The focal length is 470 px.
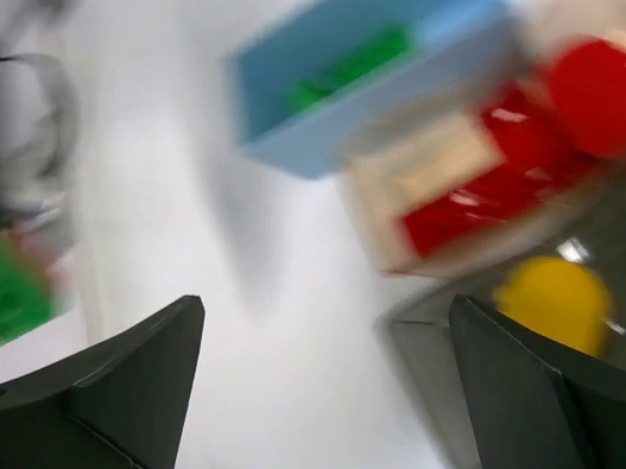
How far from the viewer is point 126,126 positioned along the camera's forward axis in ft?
1.717

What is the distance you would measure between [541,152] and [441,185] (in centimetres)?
6.2

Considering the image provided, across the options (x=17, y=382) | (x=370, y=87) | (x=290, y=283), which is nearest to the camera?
(x=17, y=382)

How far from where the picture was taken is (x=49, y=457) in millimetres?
70

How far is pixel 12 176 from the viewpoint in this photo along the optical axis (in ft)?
1.805

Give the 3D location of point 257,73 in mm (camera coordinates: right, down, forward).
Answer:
(-37, -109, 317)

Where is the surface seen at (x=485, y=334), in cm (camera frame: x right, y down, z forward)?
(4.4, 2.5, 11.6)

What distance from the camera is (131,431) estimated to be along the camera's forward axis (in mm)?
98

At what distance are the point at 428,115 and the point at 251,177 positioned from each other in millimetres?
178

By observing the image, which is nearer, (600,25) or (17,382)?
(17,382)

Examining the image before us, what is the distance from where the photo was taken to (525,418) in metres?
0.092

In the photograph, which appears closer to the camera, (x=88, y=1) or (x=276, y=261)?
(x=276, y=261)

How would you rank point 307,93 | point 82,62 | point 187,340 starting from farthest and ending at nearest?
1. point 82,62
2. point 307,93
3. point 187,340

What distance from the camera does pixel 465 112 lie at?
256 mm

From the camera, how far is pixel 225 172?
410 mm

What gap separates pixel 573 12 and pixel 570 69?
0.211 feet

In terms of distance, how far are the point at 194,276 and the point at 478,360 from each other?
12.65 inches

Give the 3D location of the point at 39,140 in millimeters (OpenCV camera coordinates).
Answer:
(-348, -120, 608)

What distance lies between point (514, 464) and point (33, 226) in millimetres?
590

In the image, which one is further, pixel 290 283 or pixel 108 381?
pixel 290 283

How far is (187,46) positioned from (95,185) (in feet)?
0.620

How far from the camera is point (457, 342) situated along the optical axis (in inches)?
5.54

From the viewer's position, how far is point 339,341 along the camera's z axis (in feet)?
1.017
